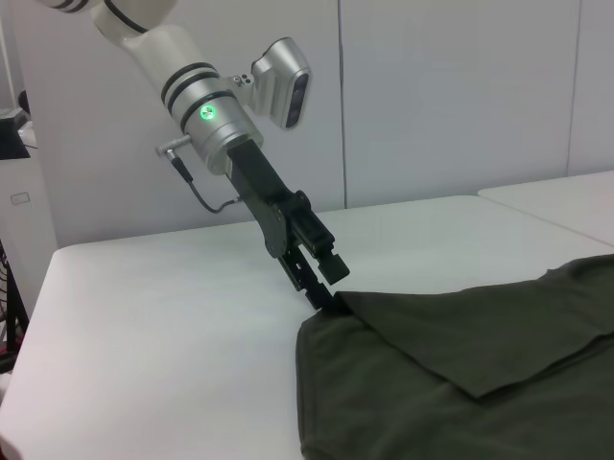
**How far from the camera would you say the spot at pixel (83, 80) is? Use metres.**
It's about 0.710 m away.

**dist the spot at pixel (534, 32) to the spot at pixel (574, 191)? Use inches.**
Best guess: 9.7 in.

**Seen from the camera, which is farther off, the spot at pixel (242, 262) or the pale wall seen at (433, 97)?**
Probably the pale wall seen at (433, 97).

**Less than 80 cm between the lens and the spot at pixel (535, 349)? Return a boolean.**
true

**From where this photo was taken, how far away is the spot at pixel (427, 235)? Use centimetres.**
71.6 cm from the camera.

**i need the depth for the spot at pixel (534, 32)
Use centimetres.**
About 88.1 cm from the camera.

